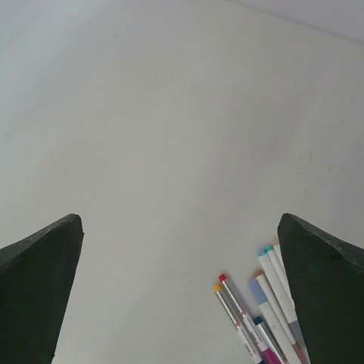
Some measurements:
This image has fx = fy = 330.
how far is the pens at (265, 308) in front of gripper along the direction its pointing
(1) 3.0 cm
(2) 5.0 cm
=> 2
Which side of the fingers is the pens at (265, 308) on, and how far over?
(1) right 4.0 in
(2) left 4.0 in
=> 1
